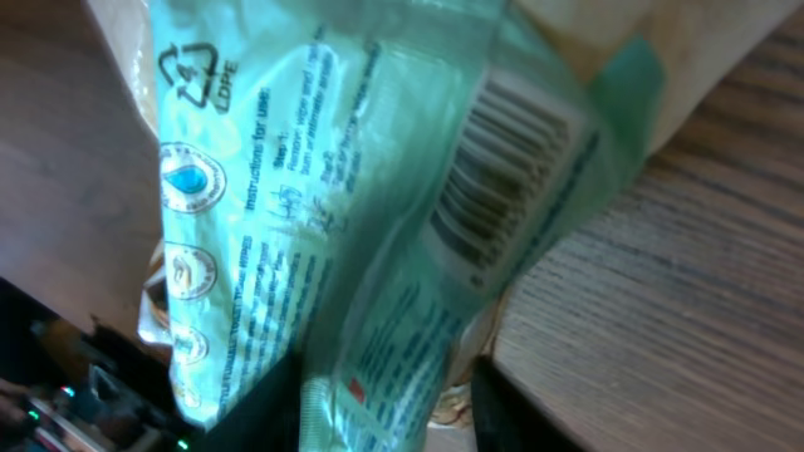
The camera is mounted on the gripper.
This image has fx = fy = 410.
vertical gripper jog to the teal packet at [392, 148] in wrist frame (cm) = up 5.6
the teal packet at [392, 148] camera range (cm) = 6.2
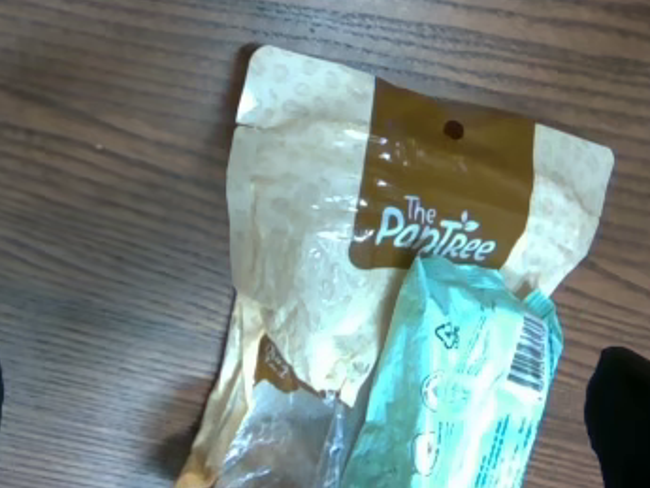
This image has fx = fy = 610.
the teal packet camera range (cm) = 20.0
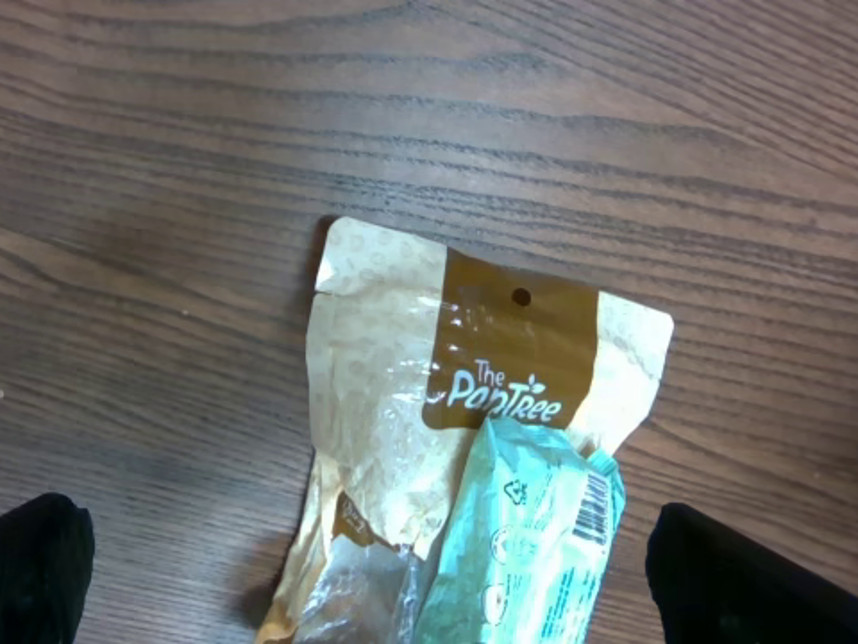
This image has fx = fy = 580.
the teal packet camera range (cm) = 19.9
